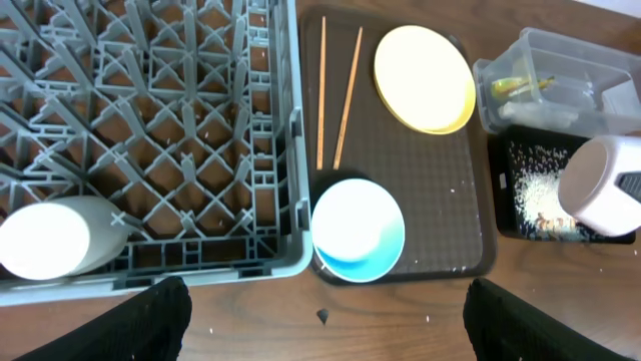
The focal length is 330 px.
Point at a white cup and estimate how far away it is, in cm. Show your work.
Location: (55, 239)
Endpoints: (55, 199), (69, 275)
Size in pixels = √((69 - 55)² + (275 - 199)²) = 77 px
Real size ≈ 5.9 cm
Distance = focal length × real size / size in pixels = 330 × 5.9 / 77 = 25.3 cm
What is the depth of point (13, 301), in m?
0.23
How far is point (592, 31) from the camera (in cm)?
72.6
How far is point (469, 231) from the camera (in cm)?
48.9
